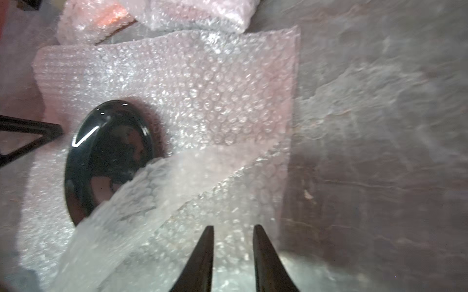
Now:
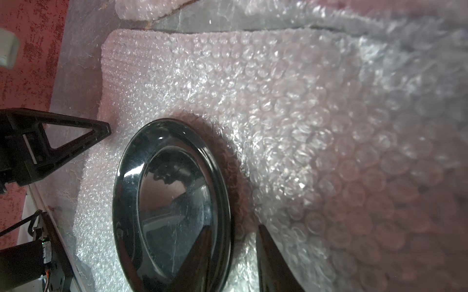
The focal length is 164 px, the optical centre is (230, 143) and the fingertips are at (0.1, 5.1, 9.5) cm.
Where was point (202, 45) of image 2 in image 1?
[124, 50]
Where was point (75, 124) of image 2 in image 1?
[26, 131]
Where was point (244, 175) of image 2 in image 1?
[162, 121]
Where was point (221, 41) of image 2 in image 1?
[137, 46]
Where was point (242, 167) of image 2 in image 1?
[161, 119]
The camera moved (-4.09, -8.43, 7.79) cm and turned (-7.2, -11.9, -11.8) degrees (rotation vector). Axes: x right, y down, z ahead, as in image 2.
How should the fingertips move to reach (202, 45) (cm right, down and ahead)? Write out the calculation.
Match in image 1: (124, 50)
Lens distortion: small, but non-square pixels can throw off triangulation
Depth ≈ 15.2 cm
Right of the camera ≈ -2.6 cm
Down from the camera ≈ -8.5 cm
Offset = (right, down, depth) - fingertips = (-2.6, -8.5, 15.2) - (0.1, 5.1, 9.5) = (-2.7, -13.6, 5.7) cm
Would closing now pinch that exact spot? no
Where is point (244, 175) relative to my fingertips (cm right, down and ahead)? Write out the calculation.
Match in image 1: (162, 121)
Lens distortion: small
Without the rotation = (162, 121) rotated by (7.2, 11.9, 11.8) degrees = (205, 92)
Disparity in y = 92 - 175 = -83 px
Pixels from centre = 92 - 143 = -51 px
Depth = (focal length × move down - pixels from centre × move ahead) / disparity = (164 × (-8.43) - (-51) × 7.79) / (-83) = (-1382.52 - (-397.29)) / (-83) = -985.23 / (-83) = 11.9 cm
Right of the camera ≈ 1.0 cm
Down from the camera ≈ 2.1 cm
Offset = (right, down, depth) - fingertips = (1.0, 2.1, 11.9) - (0.1, 5.1, 9.5) = (0.9, -3.0, 2.4) cm
Would closing now pinch that exact spot? no
